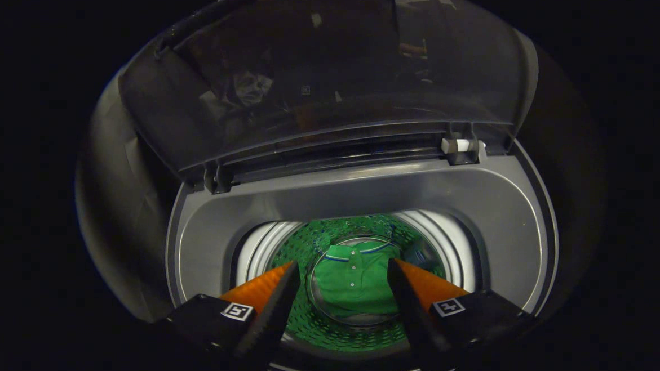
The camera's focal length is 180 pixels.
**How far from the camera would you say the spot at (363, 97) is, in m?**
0.132 m, roughly.

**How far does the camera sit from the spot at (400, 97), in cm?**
The spot at (400, 97) sits about 12.6 cm away.

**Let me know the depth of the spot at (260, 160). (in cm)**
It's about 18.6 cm away.

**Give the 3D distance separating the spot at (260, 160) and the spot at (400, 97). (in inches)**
Roughly 6.1 in.

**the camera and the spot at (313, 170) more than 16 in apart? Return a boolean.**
false

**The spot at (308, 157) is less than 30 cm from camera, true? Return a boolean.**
true

